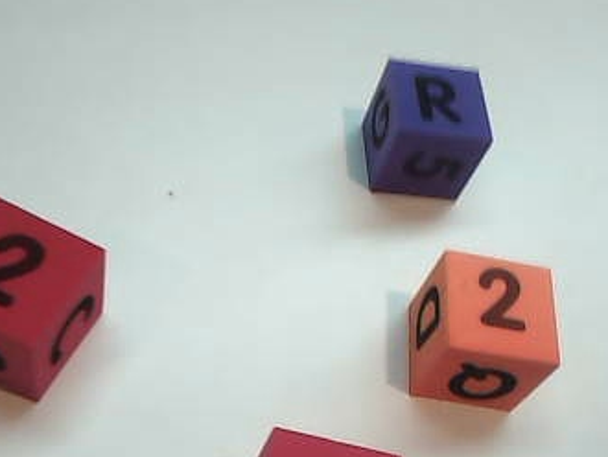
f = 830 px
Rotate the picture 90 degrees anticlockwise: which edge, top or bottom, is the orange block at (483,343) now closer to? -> Top
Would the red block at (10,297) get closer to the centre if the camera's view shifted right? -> No
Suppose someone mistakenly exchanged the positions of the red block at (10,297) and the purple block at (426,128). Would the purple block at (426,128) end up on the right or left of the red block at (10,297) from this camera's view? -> Left
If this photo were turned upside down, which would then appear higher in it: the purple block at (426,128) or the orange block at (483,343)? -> The orange block
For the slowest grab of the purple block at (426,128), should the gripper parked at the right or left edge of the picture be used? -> Left
